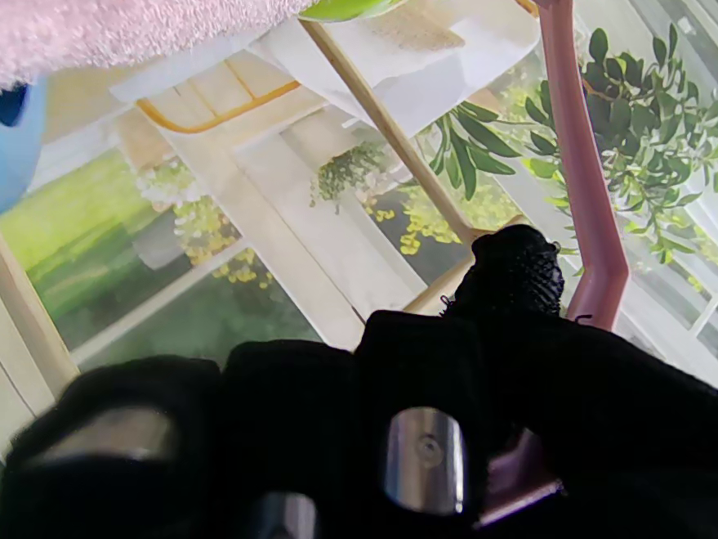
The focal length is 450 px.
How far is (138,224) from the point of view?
19.64 inches

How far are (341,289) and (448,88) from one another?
32.4cm

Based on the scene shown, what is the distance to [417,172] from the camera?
37.4cm

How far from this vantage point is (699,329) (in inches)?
20.93

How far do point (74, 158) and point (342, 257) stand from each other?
12.49 inches

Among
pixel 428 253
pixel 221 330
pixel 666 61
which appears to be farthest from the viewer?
pixel 666 61

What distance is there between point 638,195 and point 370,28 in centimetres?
43.8

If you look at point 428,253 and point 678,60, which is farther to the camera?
point 678,60

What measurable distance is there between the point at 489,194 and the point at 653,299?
9.60 inches

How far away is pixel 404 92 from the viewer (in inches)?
23.61

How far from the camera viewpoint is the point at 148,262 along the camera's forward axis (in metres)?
0.490

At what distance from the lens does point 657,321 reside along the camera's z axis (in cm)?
53.0

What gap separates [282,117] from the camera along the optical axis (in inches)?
22.05

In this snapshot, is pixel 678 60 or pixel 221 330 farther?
pixel 678 60

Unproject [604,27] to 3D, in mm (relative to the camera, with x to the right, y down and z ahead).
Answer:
(360, -353, 633)

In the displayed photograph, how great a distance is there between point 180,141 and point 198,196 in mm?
74

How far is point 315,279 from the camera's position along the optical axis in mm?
502

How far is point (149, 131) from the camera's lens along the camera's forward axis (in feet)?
1.740

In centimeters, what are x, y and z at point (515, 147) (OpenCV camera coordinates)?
(21.6, -16.7, 60.2)

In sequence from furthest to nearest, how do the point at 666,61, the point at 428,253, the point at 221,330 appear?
the point at 666,61 → the point at 428,253 → the point at 221,330

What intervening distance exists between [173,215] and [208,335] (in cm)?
14.0

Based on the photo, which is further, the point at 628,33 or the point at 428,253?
the point at 628,33

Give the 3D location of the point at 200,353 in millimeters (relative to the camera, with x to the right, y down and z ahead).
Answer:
(-163, 88, 472)
